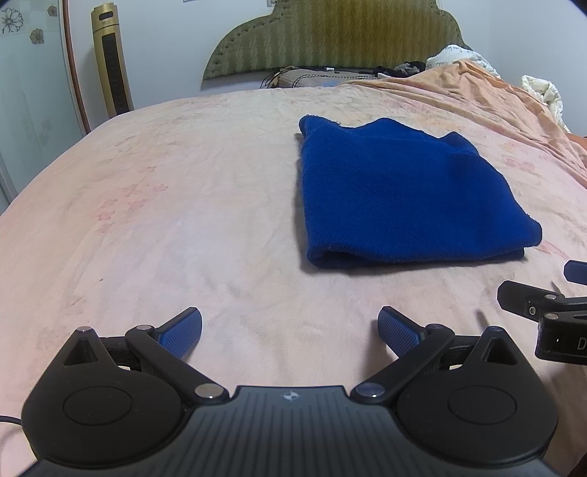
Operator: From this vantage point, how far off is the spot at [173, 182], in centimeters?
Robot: 29.2 centimeters
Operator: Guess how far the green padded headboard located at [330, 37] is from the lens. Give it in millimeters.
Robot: 1202 millimeters
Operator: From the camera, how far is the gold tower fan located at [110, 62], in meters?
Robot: 0.819 meters
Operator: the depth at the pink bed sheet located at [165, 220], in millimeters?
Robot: 238 millimeters
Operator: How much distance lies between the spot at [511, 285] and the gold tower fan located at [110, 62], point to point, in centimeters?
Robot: 143.4 centimeters
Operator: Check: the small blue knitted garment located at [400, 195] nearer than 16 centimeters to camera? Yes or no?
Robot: no
